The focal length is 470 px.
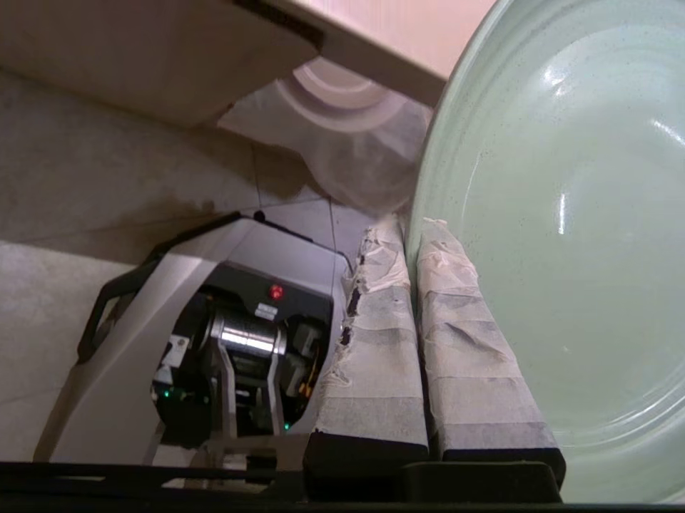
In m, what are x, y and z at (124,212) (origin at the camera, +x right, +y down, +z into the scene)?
(-0.450, -0.090, 0.984)

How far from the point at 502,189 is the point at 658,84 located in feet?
0.204

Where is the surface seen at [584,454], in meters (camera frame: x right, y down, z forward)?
(0.085, 0.070, 0.156)

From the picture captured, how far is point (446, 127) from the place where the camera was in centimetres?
12.5

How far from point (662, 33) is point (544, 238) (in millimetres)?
72

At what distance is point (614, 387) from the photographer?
6.37 inches

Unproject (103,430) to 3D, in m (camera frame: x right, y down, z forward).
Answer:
(-0.425, 0.312, 0.841)

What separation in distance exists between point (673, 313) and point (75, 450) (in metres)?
0.945

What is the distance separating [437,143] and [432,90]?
6.22 inches

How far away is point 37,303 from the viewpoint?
949 millimetres

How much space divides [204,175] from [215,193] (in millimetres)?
45

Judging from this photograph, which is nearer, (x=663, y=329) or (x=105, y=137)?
(x=663, y=329)

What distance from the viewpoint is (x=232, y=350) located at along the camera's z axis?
0.915m

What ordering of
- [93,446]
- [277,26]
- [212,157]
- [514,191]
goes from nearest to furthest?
[514,191] → [277,26] → [93,446] → [212,157]

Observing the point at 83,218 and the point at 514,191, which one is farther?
the point at 83,218

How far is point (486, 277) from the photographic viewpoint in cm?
14.8

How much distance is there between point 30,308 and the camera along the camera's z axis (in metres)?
0.946

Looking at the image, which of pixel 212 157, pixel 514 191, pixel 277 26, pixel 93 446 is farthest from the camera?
pixel 212 157

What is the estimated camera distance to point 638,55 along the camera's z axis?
138 millimetres

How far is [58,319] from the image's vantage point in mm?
969

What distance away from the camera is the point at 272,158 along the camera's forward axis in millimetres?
1084

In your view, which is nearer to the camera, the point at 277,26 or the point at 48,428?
the point at 277,26

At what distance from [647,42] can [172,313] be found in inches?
33.17
